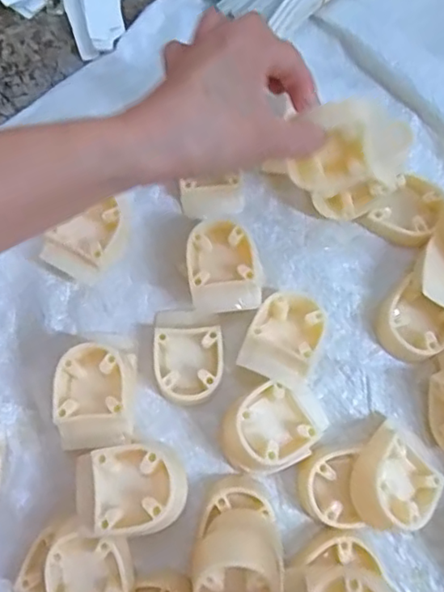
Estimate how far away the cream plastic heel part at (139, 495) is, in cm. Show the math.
Opposite edges: (76, 489), (188, 489)
Real size: about 6.3 cm
Size in pixels = 188 - 76 = 112 px
Focal length: about 580 px
Distance from the camera = focal length * real size / size in pixels = 580 * 6.3 / 112 = 32.6 cm
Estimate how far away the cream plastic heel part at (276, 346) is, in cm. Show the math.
Opposite edges: (301, 293), (268, 380)
Real size: about 6.1 cm
Size in pixels = sqrt((301 - 268)^2 + (380 - 293)^2) = 93 px
Distance from the camera = focal length * real size / size in pixels = 580 * 6.1 / 93 = 38.0 cm
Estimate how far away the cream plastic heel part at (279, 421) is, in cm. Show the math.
Opposite edges: (221, 427), (326, 427)
Real size: about 6.7 cm
Size in pixels = 326 - 221 = 105 px
Distance from the camera = focal length * real size / size in pixels = 580 * 6.7 / 105 = 37.0 cm
